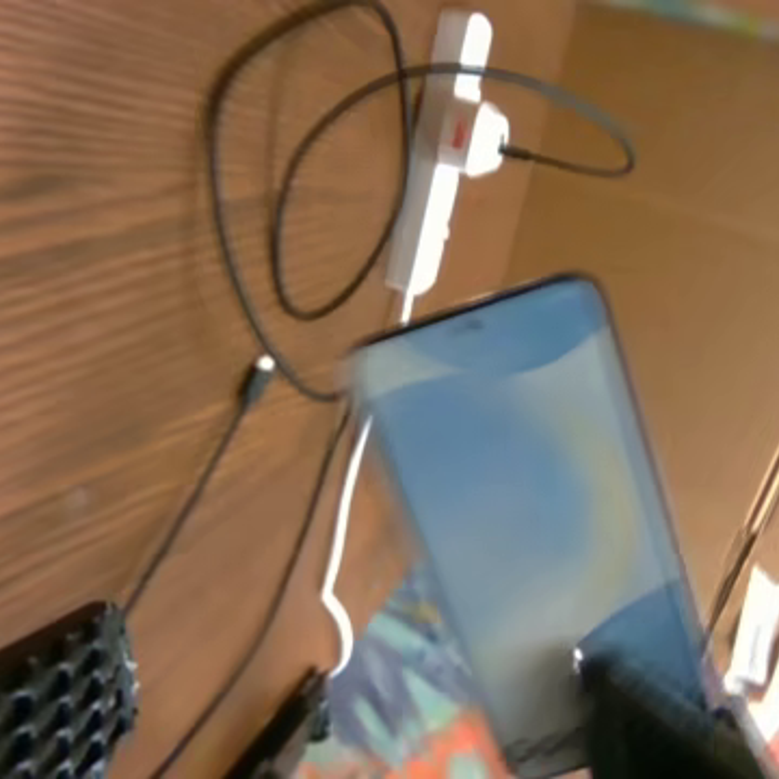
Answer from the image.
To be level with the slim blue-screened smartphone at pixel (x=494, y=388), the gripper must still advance 110 mm.
